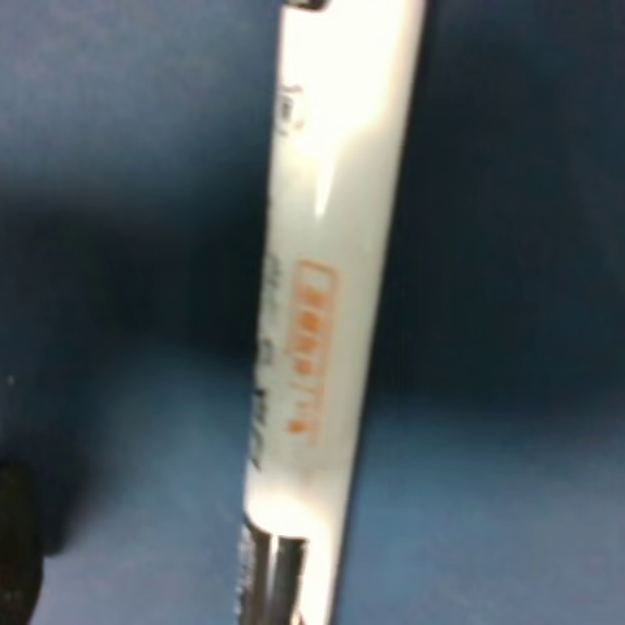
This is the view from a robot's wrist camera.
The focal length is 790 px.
### Fingertips: closer than 15 centimetres to the pen?
Yes

